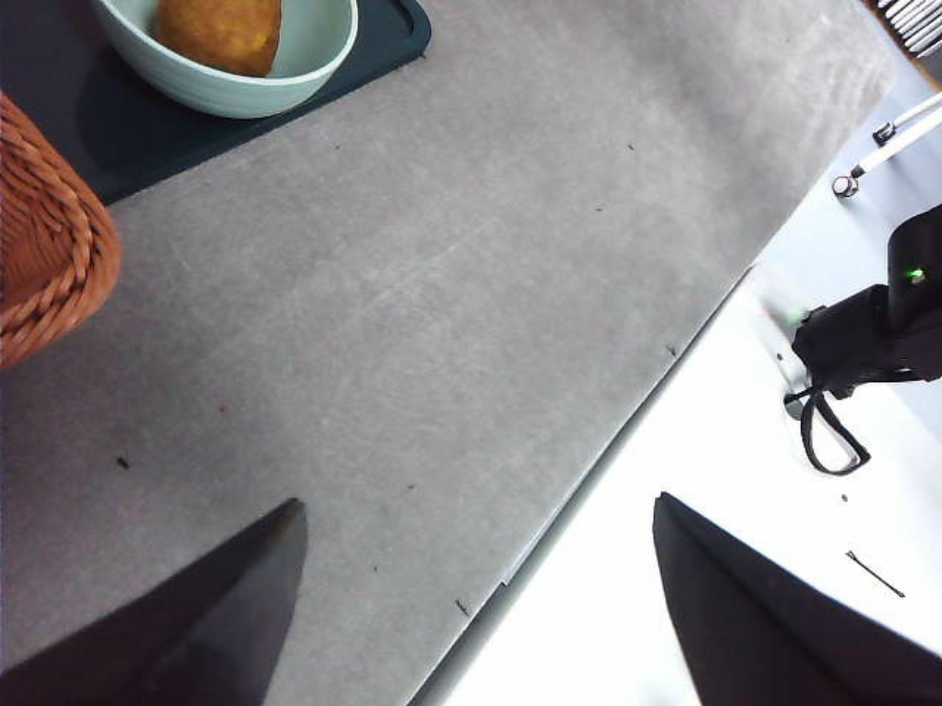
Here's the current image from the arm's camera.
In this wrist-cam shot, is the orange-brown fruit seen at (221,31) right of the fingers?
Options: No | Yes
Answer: No
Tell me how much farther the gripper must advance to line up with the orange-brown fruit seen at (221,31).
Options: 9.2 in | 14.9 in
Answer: 9.2 in
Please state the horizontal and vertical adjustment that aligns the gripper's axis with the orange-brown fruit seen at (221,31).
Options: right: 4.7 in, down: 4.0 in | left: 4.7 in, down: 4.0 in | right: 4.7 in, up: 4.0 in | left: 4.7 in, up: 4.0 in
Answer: left: 4.7 in, up: 4.0 in
